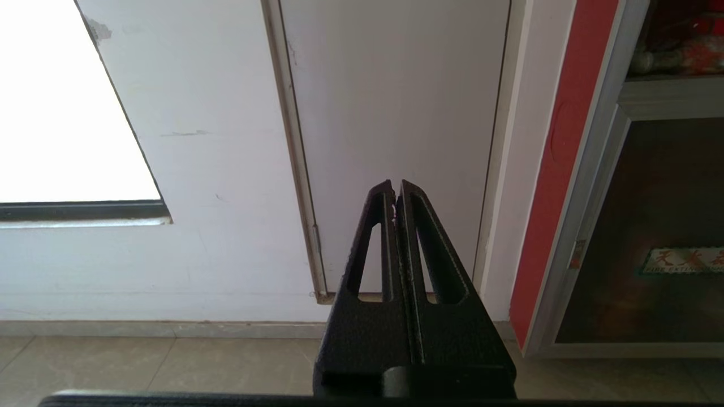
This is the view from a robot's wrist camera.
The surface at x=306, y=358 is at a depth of 136.2cm.
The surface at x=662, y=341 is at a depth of 106.4cm.
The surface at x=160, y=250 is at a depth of 125.4cm.
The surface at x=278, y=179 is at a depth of 105.2cm.
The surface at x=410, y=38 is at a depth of 84.9cm.
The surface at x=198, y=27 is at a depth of 84.0cm.
